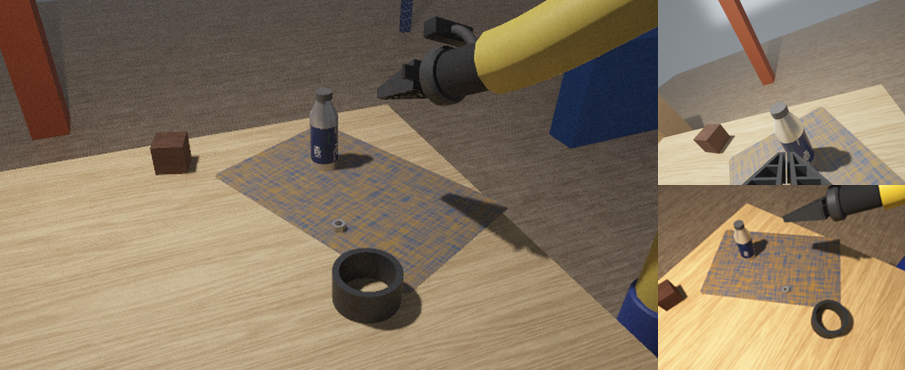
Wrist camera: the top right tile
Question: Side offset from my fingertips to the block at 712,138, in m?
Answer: 0.198 m left

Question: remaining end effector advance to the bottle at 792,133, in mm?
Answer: 145 mm

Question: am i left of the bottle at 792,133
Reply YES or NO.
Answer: YES

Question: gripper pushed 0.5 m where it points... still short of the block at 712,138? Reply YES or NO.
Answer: NO

